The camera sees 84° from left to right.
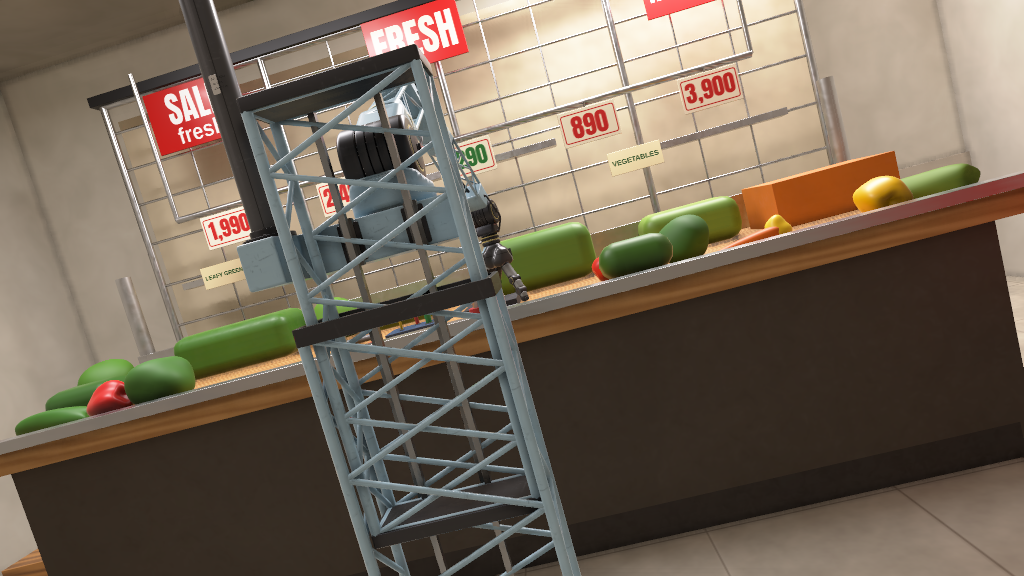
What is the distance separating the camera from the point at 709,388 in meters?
1.873

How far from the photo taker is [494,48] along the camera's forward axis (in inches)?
140.37

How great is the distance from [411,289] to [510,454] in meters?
1.110

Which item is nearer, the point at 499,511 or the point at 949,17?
the point at 499,511

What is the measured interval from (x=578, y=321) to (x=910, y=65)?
11.580ft

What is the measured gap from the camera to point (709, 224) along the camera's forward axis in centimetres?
232.5

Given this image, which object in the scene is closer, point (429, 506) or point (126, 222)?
point (429, 506)

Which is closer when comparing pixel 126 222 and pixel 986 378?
pixel 986 378

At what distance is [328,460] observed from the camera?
1.977 m

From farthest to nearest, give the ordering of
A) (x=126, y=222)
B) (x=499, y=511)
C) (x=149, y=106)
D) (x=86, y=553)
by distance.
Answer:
(x=126, y=222) > (x=149, y=106) > (x=86, y=553) > (x=499, y=511)

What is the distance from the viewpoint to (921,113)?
3.836 meters

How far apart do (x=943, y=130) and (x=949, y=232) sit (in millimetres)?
2713

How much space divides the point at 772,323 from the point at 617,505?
78.7 centimetres

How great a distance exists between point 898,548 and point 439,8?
3.202m

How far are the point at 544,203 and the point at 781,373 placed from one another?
6.819 ft

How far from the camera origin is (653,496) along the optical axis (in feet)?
6.310

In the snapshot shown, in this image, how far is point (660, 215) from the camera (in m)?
2.360

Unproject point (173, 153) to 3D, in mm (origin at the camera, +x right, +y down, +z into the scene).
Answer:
(-2210, -878, 3754)

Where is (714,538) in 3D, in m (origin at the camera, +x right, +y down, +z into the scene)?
(0.654, 0.809, 1.857)

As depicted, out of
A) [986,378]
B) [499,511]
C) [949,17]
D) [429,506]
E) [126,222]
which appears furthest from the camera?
[126,222]

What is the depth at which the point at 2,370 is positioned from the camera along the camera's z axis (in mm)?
3662

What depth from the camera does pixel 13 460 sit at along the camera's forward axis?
1958mm

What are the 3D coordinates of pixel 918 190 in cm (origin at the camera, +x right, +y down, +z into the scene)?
(129.5, -31.1, 183.2)
